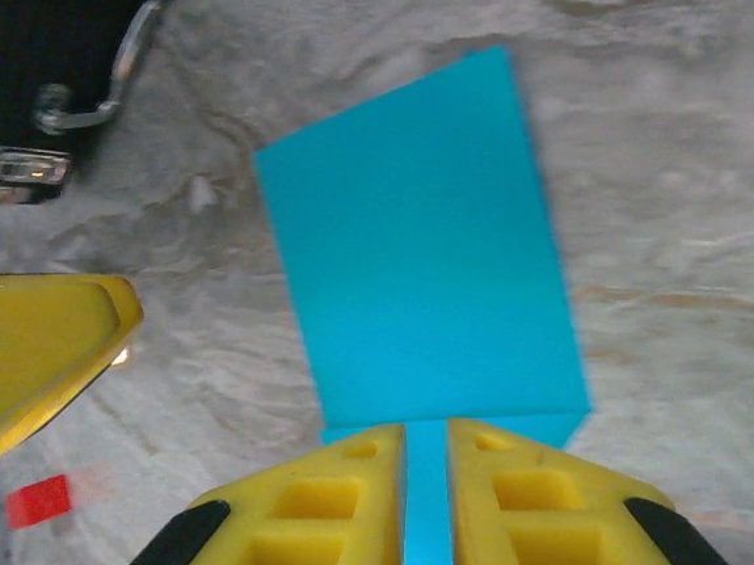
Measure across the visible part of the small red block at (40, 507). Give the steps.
Real span ≈ 3.1 cm
Edge pixels: (32, 483), (45, 521)
Span in the image = sqrt((45 - 32)^2 + (521 - 483)^2) = 40 px
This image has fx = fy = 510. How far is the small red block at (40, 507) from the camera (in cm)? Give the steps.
Depth = focal length * real span / span in the image = 510 * 3.1 / 40 = 39.5 cm
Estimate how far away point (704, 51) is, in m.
0.11
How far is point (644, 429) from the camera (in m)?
0.13
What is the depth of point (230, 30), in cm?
22.8
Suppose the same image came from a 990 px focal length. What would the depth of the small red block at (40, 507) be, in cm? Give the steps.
Depth = focal length * real span / span in the image = 990 * 3.1 / 40 = 76.7 cm
